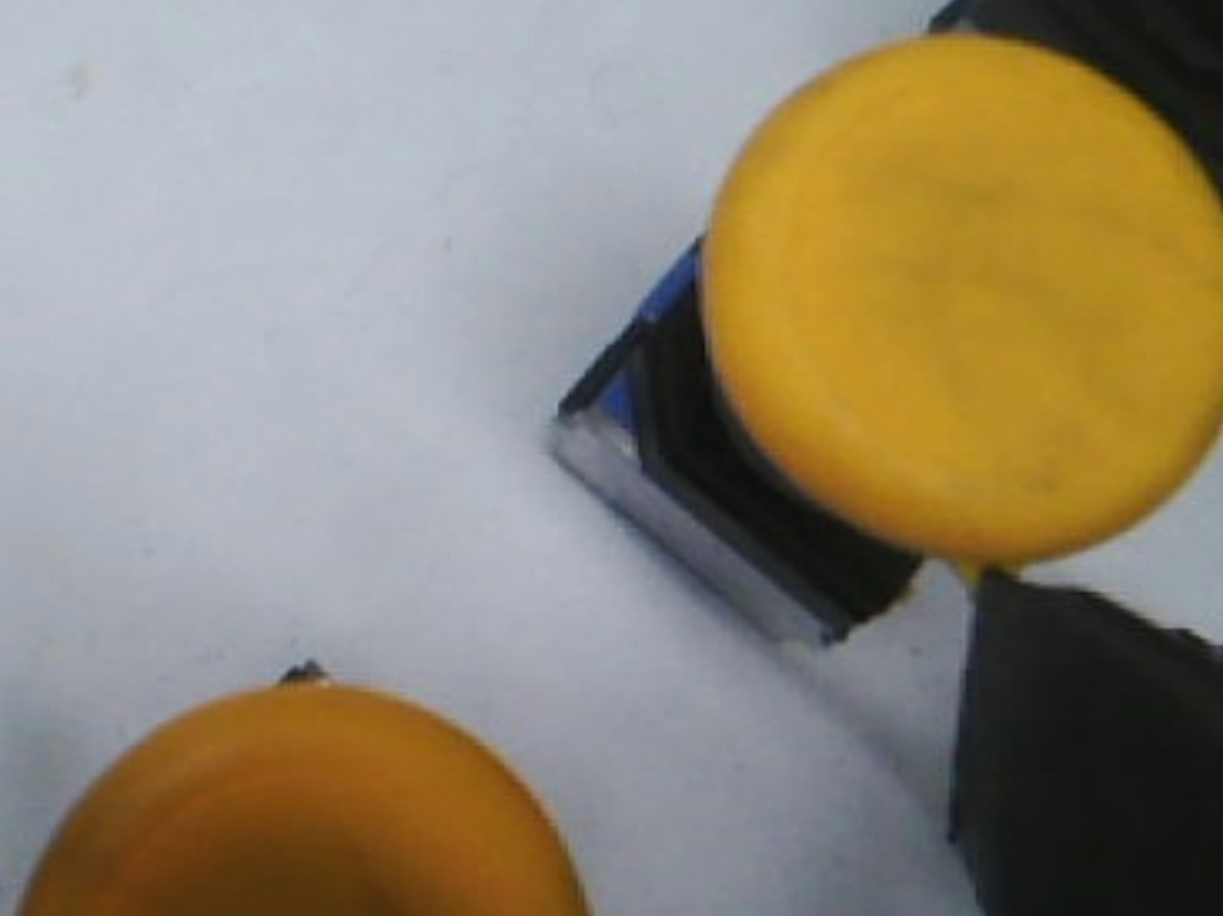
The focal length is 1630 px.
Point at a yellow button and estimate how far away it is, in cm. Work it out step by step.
Position in the image: (977, 299)
Edge pixels: (729, 176), (1222, 422)
Size in pixels = sqrt((1222 - 729)^2 + (422 - 176)^2) = 551 px
Actual size: about 3.8 cm
Depth = focal length * actual size / size in pixels = 1630 * 3.8 / 551 = 11.2 cm
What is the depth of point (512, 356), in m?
0.189
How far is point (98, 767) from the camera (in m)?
0.175
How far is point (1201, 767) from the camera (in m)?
0.084
